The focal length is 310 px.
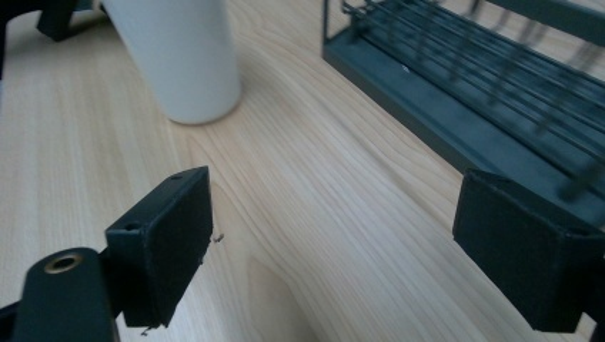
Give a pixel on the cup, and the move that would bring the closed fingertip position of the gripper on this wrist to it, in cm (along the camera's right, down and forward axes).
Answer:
(177,59), offset (-8.4, -7.5, 7.6)

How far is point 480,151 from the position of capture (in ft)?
0.612

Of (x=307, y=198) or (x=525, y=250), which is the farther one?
(x=307, y=198)

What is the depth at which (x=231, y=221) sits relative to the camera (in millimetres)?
180

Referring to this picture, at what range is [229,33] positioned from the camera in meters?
0.206

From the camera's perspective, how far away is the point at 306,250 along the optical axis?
167 mm

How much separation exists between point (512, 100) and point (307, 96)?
0.142 m

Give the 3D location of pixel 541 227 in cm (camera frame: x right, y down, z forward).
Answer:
(5.1, 1.2, 6.6)

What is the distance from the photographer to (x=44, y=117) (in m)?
0.246

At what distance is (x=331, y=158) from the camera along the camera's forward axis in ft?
0.681

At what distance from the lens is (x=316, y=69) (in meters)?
0.276

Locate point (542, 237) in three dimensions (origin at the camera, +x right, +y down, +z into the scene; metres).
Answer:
(0.051, 0.014, 0.065)

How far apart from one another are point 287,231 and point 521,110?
0.522ft

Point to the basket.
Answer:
(473, 79)

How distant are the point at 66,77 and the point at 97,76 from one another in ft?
0.096

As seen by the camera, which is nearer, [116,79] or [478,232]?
[478,232]

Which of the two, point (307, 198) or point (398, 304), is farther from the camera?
point (307, 198)

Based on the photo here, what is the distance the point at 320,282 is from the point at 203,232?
0.087 m

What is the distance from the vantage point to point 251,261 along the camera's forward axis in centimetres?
16.4
